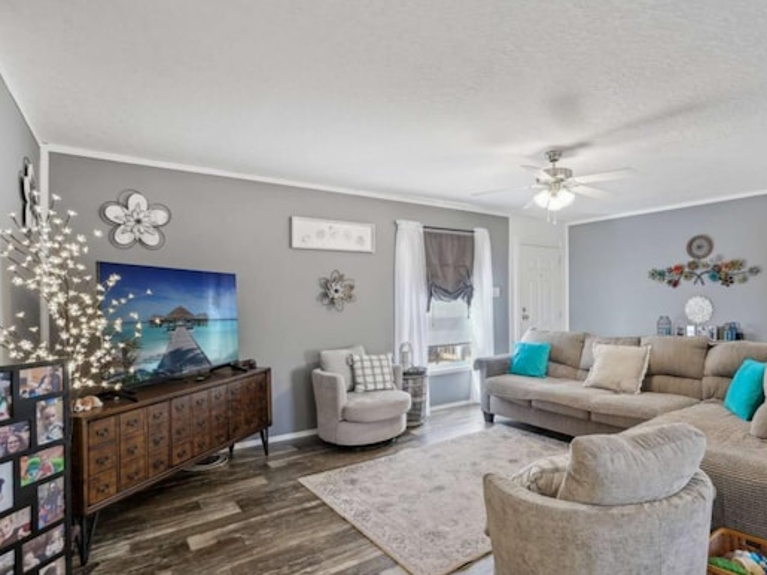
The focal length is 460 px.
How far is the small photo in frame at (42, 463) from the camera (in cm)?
159.6
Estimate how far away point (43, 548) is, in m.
1.596
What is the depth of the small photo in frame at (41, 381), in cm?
161.5
